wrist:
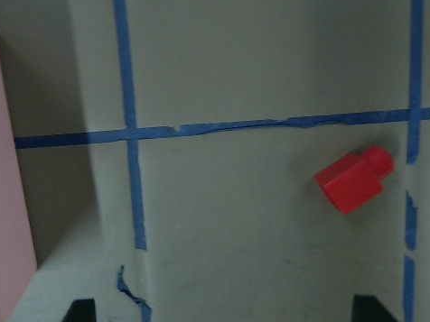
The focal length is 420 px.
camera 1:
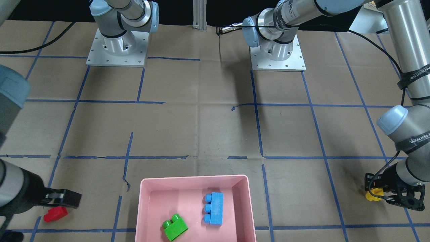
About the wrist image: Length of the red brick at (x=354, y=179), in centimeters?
5.9
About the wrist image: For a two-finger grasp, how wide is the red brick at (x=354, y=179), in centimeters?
4.0
